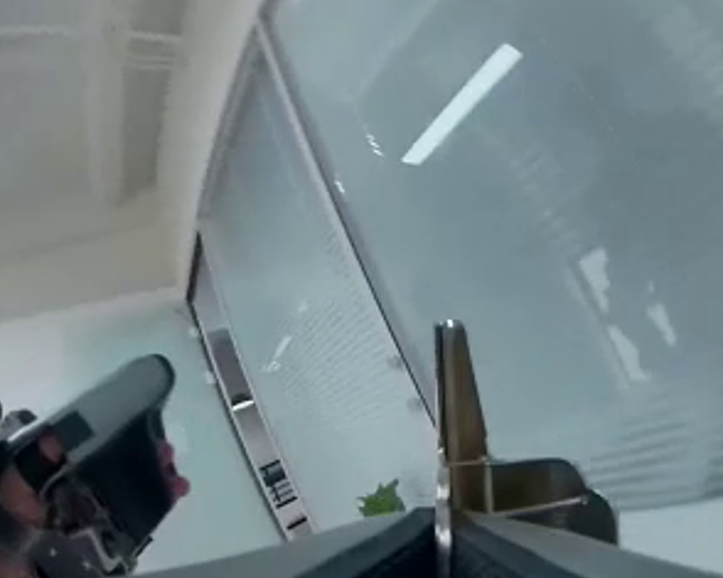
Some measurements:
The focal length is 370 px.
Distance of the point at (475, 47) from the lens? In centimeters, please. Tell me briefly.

Along the camera's viewing axis, the point at (475, 47) is 54.6cm out.

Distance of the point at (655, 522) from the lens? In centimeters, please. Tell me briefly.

Along the camera's viewing axis, the point at (655, 522) is 35.6cm out.

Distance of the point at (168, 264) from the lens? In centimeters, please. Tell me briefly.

Along the camera's viewing axis, the point at (168, 264) is 296.2cm out.

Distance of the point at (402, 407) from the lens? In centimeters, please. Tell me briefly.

Along the camera's viewing axis, the point at (402, 407) is 78.8cm out.

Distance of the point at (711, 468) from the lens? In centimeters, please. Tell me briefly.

Along the camera's viewing axis, the point at (711, 468) is 30.1cm out.

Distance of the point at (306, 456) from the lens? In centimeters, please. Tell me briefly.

Along the camera's viewing axis, the point at (306, 456) is 131.8cm out.

